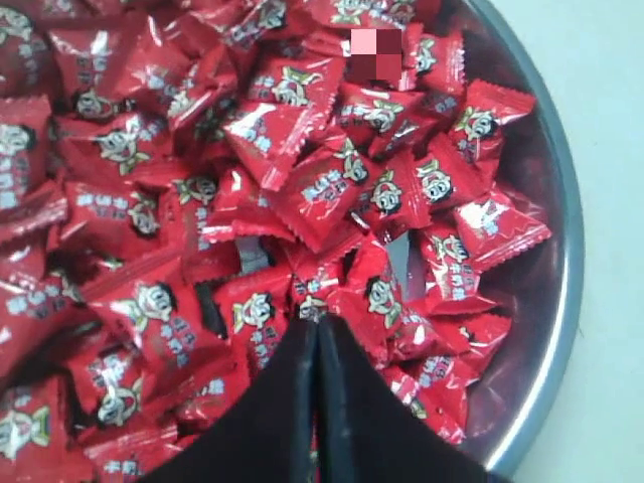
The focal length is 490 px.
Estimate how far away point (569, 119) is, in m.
0.235
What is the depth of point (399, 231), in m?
0.193
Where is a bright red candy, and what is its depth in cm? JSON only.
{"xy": [495, 231], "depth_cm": 18.3}
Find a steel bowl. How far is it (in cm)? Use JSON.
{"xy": [537, 284], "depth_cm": 17.9}
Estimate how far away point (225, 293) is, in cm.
17.1
